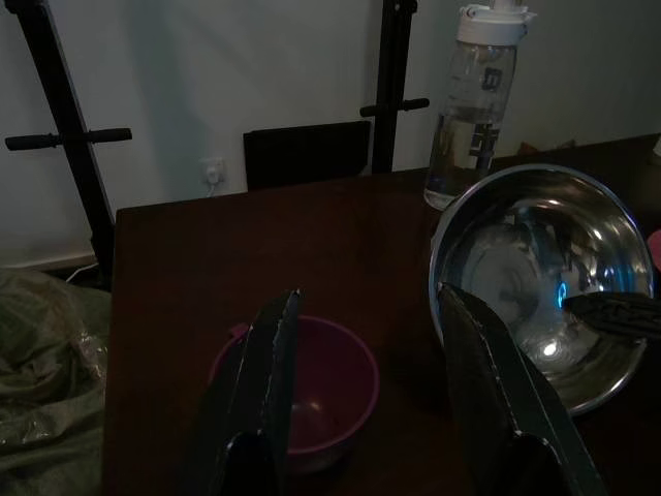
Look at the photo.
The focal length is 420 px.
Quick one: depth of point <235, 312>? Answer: 37.0 centimetres.
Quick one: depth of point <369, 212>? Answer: 52.2 centimetres.
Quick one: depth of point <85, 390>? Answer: 68.0 centimetres.
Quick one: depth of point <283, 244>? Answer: 46.1 centimetres.
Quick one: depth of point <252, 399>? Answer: 7.1 centimetres.
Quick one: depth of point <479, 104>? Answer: 45.1 centimetres.
